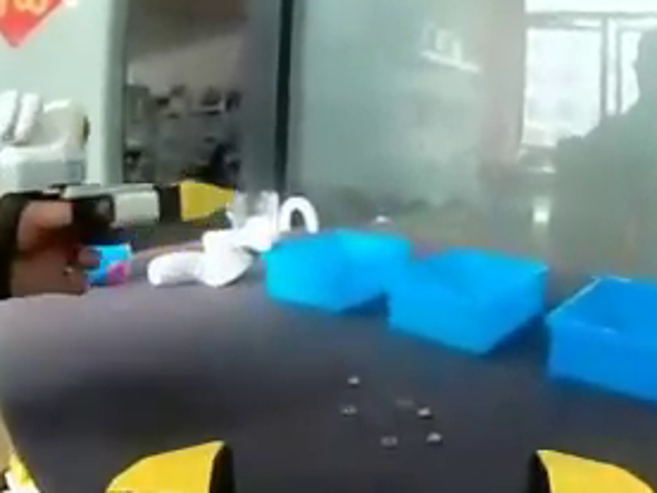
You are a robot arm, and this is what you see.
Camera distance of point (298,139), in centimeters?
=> 104.8 centimeters
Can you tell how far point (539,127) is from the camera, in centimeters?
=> 69.6 centimeters
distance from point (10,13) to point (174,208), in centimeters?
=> 159.1 centimeters
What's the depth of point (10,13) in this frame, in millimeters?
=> 1336 millimeters
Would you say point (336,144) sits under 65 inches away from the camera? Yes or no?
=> Yes
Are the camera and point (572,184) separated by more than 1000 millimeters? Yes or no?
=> No
